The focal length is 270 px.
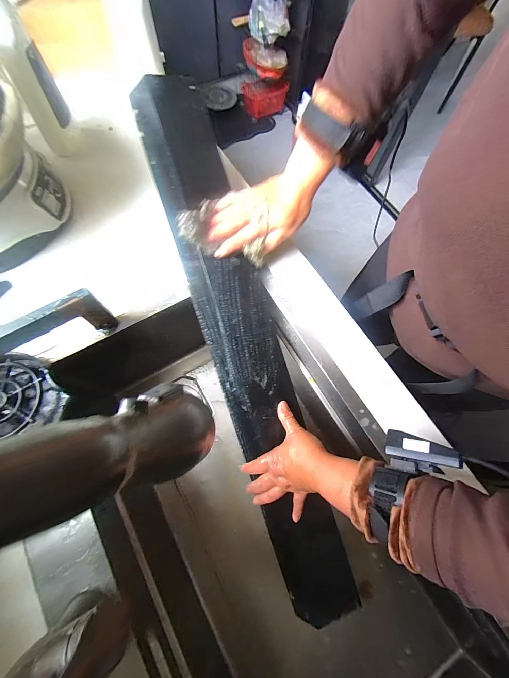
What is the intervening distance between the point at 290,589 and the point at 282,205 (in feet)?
1.969

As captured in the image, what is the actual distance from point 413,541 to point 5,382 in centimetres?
48.8

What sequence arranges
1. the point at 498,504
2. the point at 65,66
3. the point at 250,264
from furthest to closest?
the point at 65,66
the point at 250,264
the point at 498,504

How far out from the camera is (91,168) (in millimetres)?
515

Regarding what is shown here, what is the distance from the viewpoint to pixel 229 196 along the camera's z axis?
1.309 feet

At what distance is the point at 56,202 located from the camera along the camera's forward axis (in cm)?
43.4

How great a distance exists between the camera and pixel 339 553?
43.8 cm

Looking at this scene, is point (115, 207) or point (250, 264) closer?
point (250, 264)

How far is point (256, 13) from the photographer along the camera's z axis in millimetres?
1288

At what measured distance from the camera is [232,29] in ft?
4.683

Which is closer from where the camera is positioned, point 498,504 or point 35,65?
point 498,504

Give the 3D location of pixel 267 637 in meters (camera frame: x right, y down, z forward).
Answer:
(0.022, 0.492, 0.437)

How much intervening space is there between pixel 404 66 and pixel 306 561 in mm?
673

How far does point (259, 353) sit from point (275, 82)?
195.3 cm

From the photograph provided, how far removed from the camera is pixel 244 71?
65.43 inches

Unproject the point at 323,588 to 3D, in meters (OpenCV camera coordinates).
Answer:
(0.110, 0.401, 0.427)

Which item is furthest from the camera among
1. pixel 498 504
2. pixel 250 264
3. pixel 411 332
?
pixel 250 264

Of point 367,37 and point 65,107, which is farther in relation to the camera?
point 65,107

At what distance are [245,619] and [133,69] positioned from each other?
1.211 m

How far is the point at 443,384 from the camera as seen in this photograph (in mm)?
346

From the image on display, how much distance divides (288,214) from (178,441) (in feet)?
1.105

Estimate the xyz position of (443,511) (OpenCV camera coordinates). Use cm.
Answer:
(16.1, 14.7, 22.6)

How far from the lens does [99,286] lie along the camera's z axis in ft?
1.574
